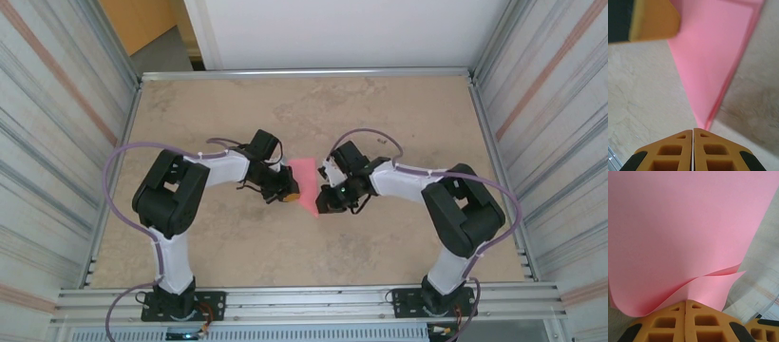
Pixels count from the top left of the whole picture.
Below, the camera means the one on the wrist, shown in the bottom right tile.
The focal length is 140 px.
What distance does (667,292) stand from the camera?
0.254ft

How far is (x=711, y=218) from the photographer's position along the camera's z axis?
0.07m

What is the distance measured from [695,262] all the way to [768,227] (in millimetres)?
85

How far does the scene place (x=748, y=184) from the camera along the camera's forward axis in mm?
79

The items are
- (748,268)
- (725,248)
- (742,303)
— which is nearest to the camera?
(725,248)

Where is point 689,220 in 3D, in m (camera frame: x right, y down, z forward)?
(-0.002, -0.016, 0.063)

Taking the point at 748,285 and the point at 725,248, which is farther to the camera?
the point at 748,285

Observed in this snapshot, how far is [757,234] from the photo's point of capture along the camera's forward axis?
0.12 metres

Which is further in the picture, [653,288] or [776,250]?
[776,250]

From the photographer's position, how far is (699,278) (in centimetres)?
9.1

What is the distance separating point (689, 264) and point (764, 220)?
0.252 ft

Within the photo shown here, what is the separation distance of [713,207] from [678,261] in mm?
32

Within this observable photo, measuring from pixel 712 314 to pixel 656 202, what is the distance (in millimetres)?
59

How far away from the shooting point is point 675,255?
6.8cm

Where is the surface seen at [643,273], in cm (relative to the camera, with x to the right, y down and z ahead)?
(-2.2, 0.7, 5.9)

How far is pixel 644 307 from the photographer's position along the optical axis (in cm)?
7.0

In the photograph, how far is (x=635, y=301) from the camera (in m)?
0.06
